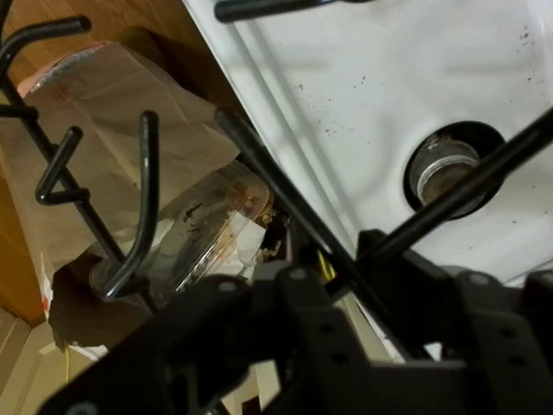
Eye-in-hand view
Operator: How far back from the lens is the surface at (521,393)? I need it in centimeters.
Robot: 8.0 cm.
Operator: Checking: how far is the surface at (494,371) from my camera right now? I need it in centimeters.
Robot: 8.7 cm.
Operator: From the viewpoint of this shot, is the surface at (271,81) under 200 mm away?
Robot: Nope.
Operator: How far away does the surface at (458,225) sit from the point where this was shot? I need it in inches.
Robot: 19.7 in.
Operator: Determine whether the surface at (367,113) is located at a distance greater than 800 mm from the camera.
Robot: Nope.
